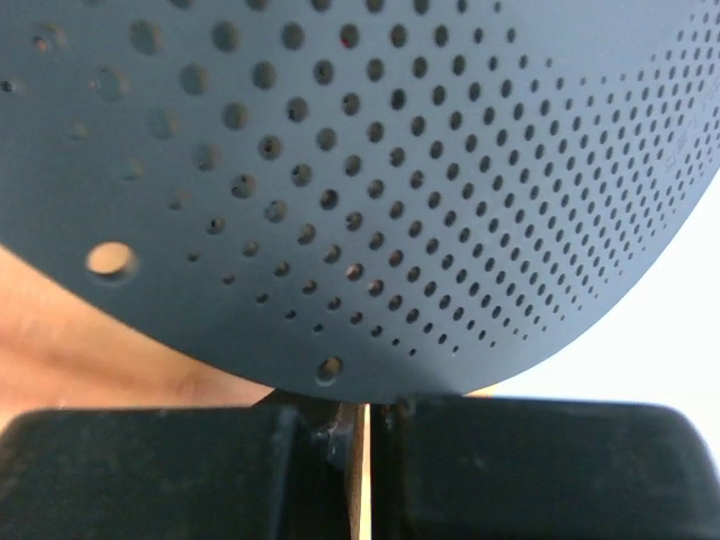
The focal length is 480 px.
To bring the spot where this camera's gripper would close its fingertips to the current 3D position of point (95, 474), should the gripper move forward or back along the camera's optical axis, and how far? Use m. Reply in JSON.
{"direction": "back", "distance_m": 0.118}

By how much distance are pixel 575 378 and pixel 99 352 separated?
0.248 metres

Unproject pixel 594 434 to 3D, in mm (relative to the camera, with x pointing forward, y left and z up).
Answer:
(33, -16, -11)

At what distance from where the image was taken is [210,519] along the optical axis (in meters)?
0.030

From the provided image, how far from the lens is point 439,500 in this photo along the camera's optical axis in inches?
1.20

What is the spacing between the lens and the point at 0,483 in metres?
0.032

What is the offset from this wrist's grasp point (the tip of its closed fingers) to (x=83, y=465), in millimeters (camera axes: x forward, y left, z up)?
(-117, 15, 4)

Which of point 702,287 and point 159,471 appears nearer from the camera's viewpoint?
point 159,471

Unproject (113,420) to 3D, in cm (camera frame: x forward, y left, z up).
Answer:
(3.4, 1.8, -1.1)

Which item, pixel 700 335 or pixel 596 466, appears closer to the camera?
pixel 596 466

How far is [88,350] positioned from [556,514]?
0.108 m

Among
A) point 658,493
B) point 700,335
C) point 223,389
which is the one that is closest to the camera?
point 658,493

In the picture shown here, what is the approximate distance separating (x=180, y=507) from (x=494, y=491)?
20 mm

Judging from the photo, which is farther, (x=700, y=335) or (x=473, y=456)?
(x=700, y=335)

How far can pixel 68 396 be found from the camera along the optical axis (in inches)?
4.30

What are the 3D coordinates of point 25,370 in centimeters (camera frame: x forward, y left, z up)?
(10.2, 7.1, -2.1)

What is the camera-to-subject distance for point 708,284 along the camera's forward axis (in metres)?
0.252

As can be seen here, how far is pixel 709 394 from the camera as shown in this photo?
9.30 inches

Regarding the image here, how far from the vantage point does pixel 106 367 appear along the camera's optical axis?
0.112m

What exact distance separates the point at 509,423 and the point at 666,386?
0.266 metres

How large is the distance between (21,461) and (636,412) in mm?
43

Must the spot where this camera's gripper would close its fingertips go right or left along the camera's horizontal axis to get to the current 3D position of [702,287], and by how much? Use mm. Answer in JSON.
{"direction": "right", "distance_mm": 187}

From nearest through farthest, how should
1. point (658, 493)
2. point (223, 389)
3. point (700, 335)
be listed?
point (658, 493)
point (223, 389)
point (700, 335)

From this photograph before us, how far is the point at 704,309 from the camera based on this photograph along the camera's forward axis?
249mm

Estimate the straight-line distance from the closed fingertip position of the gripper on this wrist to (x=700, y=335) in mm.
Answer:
205

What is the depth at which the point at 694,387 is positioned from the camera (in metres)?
0.240

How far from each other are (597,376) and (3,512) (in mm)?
290
